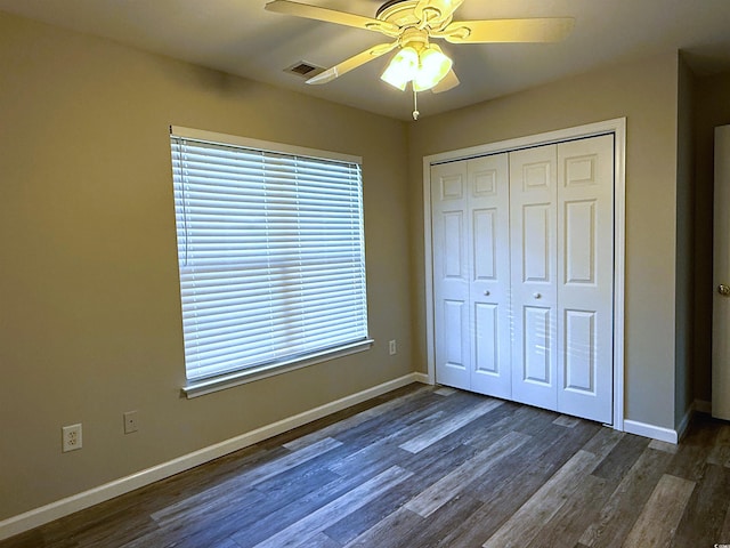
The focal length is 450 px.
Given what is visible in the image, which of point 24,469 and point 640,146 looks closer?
point 24,469

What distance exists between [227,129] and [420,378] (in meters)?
2.69

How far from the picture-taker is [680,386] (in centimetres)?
287

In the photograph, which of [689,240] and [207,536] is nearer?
[207,536]

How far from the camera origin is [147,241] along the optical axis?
2.48 m

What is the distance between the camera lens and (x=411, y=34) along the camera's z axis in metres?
1.79

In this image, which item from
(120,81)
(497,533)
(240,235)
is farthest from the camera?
(240,235)

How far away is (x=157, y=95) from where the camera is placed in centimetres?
251

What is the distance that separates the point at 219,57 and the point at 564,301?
274 cm

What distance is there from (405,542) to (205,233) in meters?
1.97

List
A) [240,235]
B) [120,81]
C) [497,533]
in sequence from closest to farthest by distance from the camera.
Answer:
[497,533]
[120,81]
[240,235]

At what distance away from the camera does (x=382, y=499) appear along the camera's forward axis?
2.29 m

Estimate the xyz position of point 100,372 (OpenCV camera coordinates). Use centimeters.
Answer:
(-138, 51, 233)

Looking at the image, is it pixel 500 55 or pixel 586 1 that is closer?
pixel 586 1

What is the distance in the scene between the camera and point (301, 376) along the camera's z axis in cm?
325

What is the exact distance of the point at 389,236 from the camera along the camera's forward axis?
12.8 ft

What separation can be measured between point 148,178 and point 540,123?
8.58 feet

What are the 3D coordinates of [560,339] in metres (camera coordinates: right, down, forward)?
(1.41, 0.47, 3.23)

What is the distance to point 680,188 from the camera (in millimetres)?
2764

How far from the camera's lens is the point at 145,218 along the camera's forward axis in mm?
2469

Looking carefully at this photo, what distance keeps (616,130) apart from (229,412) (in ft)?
10.0

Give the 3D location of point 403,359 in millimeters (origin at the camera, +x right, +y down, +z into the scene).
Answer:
(349, 775, 4086)

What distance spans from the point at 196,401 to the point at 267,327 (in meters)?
0.64
